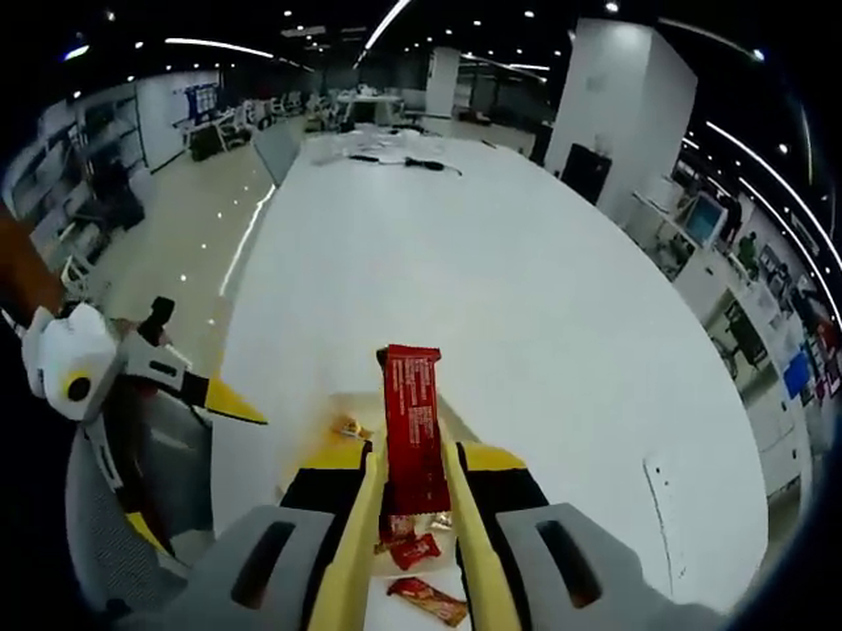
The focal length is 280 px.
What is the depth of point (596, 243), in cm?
68.1
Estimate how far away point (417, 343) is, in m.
0.380
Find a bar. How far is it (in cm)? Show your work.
Pixel: (412, 395)
Edges: (386, 430), (439, 427)
Size in the image = √((439 − 386)² + (430 − 427)²) = 53 px
Actual size ≈ 2.6 cm
Depth = focal length × actual size ÷ size in the image = 280 × 2.6 ÷ 53 = 13.7 cm
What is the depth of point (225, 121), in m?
3.242
